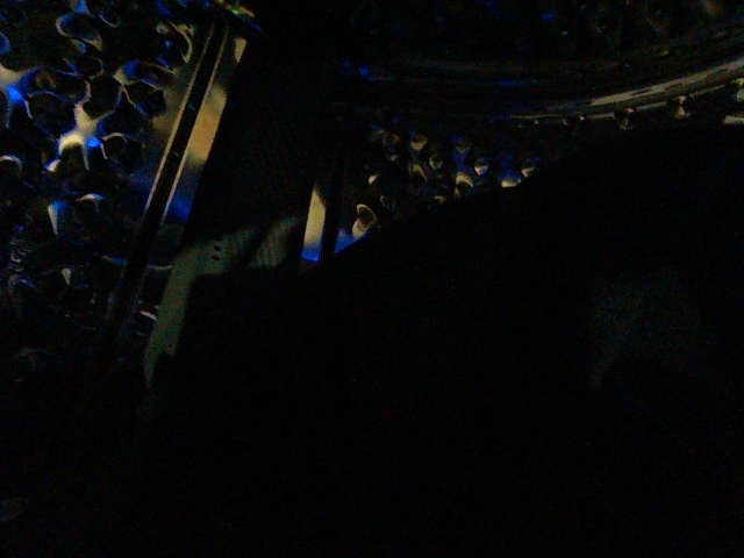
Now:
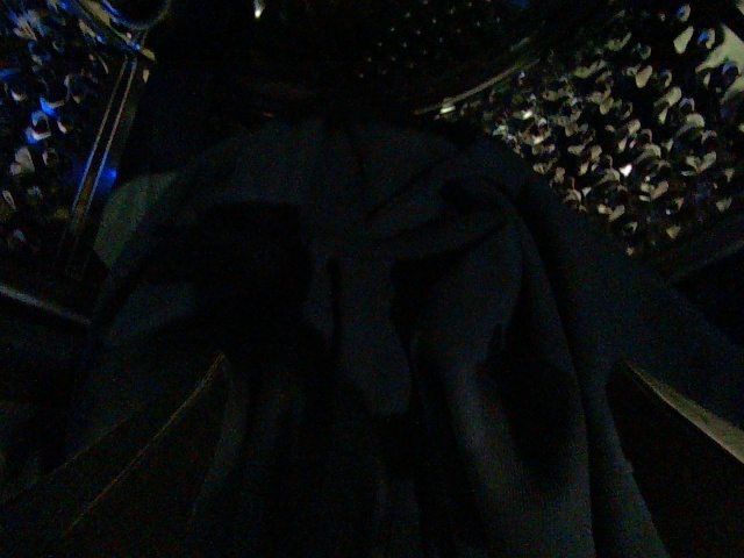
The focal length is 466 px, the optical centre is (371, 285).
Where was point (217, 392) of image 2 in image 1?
on the gripper
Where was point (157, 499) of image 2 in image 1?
on the gripper
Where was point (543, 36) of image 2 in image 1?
out of view
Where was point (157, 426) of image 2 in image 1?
on the gripper
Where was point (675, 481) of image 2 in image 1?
on the gripper
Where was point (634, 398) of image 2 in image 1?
on the gripper
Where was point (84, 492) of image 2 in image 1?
on the gripper
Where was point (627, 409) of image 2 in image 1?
on the gripper
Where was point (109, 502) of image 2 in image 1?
on the gripper
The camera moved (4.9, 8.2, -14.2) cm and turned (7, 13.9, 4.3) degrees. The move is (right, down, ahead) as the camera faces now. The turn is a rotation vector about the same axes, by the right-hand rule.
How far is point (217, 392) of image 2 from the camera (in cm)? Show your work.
Same point in image 1: it moves with the camera, so can't triangulate
Depth: about 9.5 cm
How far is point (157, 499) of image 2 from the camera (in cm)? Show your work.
Same point in image 1: it moves with the camera, so can't triangulate
Depth: about 7.6 cm
